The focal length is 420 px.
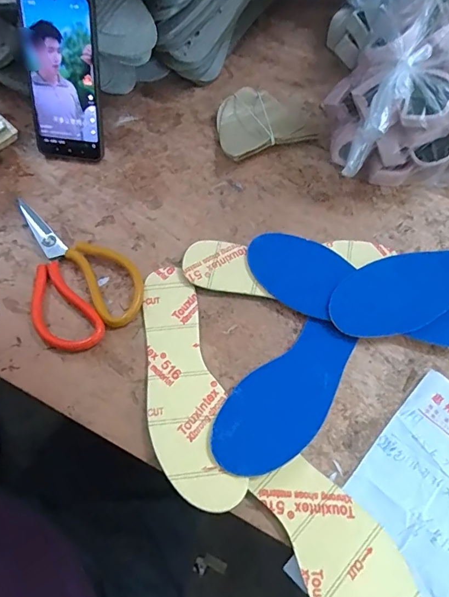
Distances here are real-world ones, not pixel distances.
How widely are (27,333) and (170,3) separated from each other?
0.379m

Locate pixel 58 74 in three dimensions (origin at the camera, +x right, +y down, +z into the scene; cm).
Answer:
(-17.5, -23.7, 43.6)

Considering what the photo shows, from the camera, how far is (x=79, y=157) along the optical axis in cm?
48.7

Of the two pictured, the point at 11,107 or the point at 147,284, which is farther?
the point at 11,107

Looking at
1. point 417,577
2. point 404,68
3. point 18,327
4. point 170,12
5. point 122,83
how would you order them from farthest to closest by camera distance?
1. point 122,83
2. point 170,12
3. point 18,327
4. point 404,68
5. point 417,577

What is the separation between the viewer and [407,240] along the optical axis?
44.7 cm

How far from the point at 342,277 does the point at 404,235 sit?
0.101 meters

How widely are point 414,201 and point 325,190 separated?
100 millimetres

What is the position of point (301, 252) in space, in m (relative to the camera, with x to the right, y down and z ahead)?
(0.077, -0.046, 0.417)

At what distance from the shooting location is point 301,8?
607 millimetres

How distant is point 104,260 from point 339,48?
41.0 cm

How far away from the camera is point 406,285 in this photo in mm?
397

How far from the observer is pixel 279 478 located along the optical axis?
0.341 m

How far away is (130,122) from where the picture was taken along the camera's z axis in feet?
1.683

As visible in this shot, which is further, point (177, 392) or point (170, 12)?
point (170, 12)

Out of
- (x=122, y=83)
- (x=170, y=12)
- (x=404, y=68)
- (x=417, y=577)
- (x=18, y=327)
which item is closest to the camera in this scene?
(x=417, y=577)

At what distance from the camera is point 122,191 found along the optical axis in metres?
0.471

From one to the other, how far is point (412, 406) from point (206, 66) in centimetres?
45.5

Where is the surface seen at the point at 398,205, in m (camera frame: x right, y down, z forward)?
(0.194, -0.103, 0.463)

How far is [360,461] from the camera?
1.161 ft

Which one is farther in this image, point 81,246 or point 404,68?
point 81,246

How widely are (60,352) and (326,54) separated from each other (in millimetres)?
513

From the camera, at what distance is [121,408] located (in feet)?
1.218
